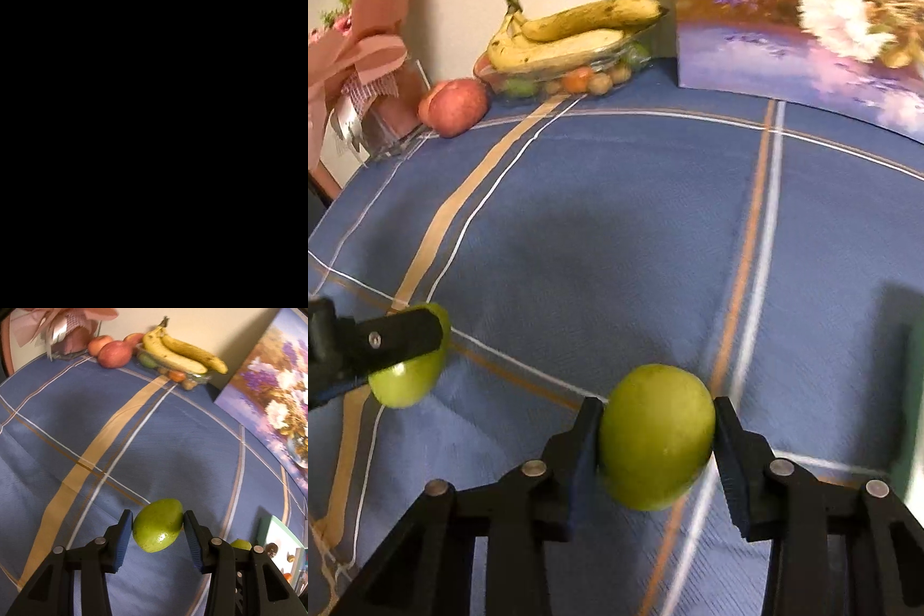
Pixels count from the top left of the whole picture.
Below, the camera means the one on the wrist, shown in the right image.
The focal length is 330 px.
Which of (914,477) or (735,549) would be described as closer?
(914,477)

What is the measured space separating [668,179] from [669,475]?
17.6cm

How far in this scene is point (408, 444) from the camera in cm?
15.7

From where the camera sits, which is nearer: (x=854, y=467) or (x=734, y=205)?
(x=854, y=467)

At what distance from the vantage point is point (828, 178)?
0.175 meters

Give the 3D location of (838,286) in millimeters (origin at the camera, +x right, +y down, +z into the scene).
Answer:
(113, -12, 142)

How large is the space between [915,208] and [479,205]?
323 millimetres

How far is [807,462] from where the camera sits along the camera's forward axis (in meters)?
0.112

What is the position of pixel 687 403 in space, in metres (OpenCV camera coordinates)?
(0.021, 0.029, 0.094)

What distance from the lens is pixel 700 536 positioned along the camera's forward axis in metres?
0.109

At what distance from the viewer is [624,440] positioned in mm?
91

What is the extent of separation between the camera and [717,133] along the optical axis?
0.710 ft

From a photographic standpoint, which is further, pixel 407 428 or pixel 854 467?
pixel 407 428

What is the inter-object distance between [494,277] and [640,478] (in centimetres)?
15.2

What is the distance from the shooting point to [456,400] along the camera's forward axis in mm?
163

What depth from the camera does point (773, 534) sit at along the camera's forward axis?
0.056 metres
